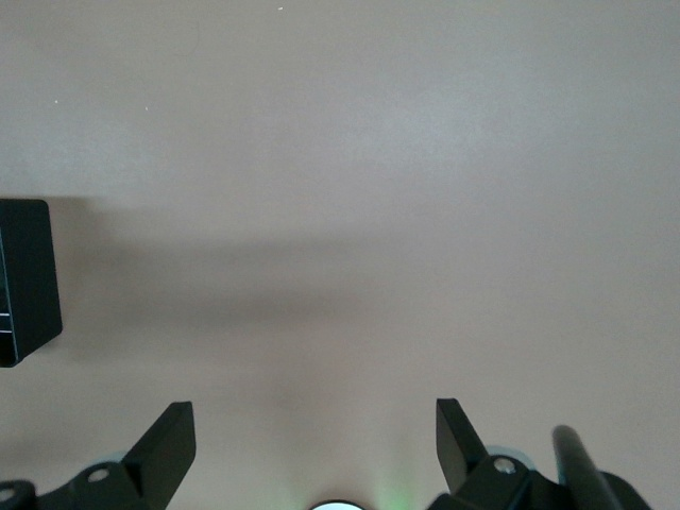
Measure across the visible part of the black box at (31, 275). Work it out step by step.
Real size ≈ 22.2 cm
Endpoints: (31, 200), (31, 352)
Size in the image = 352 − 200 = 152 px
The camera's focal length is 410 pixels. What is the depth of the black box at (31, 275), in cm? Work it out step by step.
Distance = focal length × real size ÷ size in the image = 410 × 22.2 ÷ 152 = 59.9 cm
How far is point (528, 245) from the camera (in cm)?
60.4
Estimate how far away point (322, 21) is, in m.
0.56
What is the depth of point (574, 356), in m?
0.63
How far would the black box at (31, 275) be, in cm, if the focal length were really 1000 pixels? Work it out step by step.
Distance = focal length × real size ÷ size in the image = 1000 × 22.2 ÷ 152 = 146.1 cm
